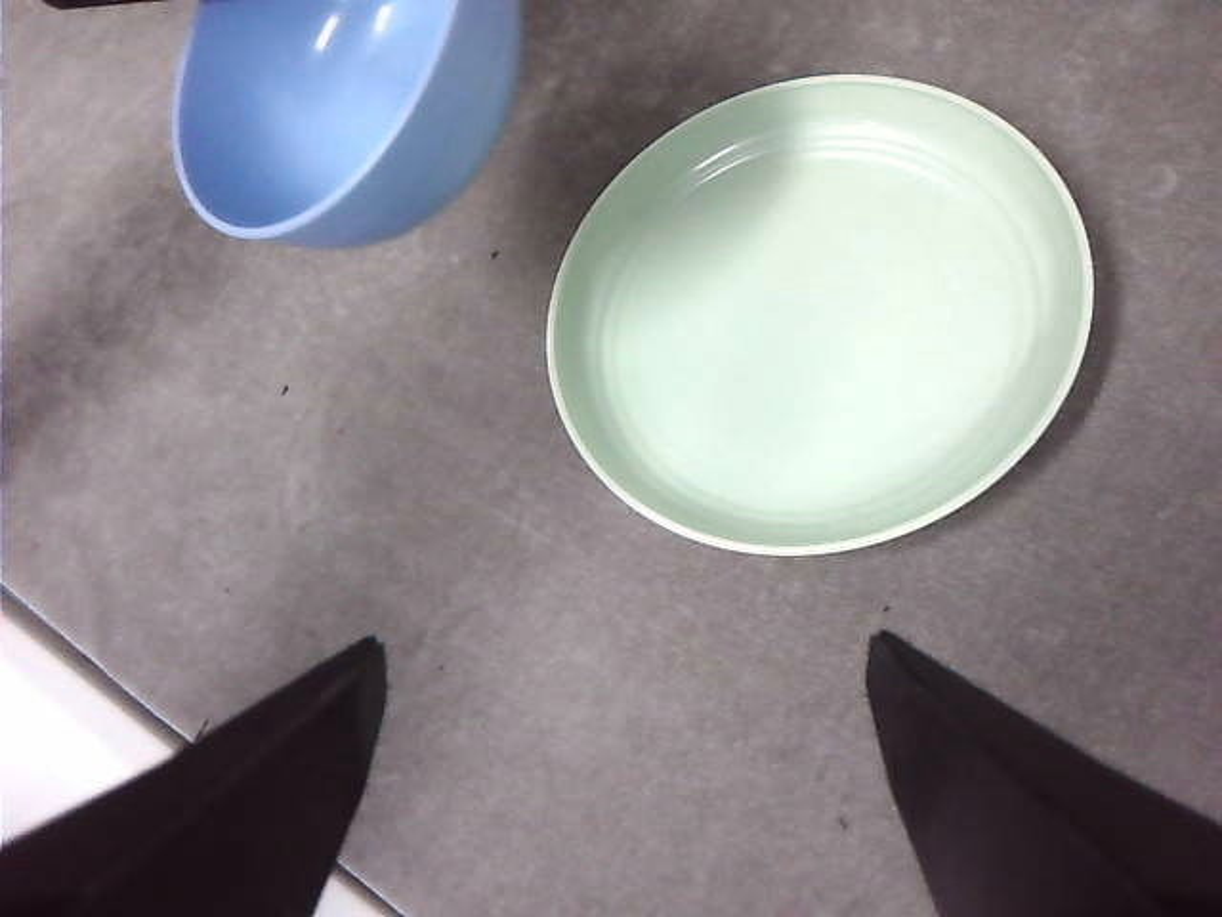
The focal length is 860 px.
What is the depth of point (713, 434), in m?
0.337
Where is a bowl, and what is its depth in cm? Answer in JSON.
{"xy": [346, 115], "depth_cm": 33.2}
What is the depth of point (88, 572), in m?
0.422
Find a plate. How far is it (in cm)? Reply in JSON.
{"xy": [821, 316], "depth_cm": 34.0}
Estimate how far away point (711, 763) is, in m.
0.301
